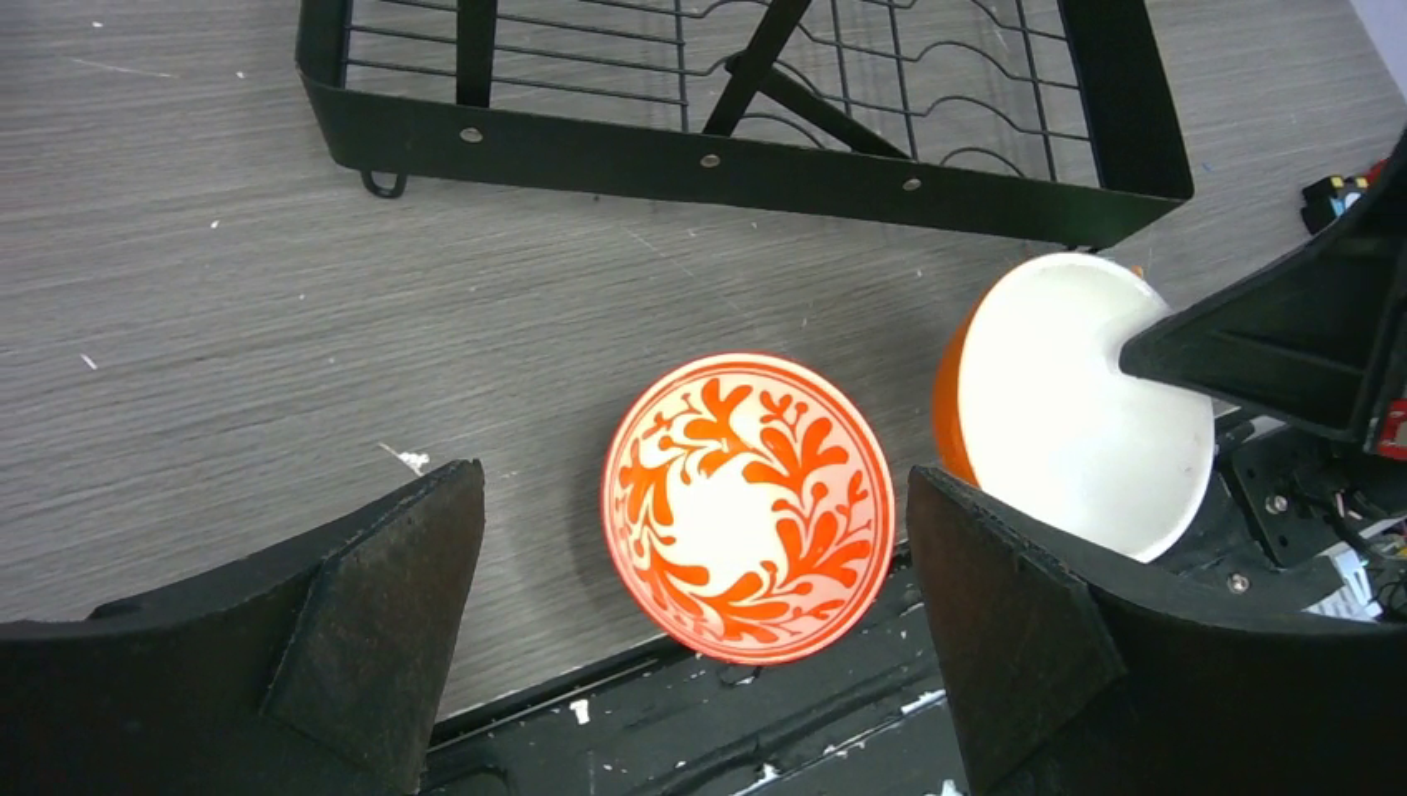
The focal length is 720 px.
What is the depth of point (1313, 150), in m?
0.519
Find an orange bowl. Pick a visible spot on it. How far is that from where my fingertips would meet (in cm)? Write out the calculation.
Where the fingertips would meet: pixel (691, 488), depth ≈ 14.9 cm
Orange bowl: pixel (745, 480), depth ≈ 31.1 cm
Forward = object depth - fingertip depth = 31.1 - 14.9 = 16.2 cm
Right of the fingertips ≈ 2.1 cm
Down from the fingertips ≈ 1.6 cm
Distance = √(forward² + right² + down²) = √(16.2² + 2.1² + 1.6²) = 16.4 cm
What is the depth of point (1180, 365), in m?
0.273
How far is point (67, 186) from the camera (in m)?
0.279
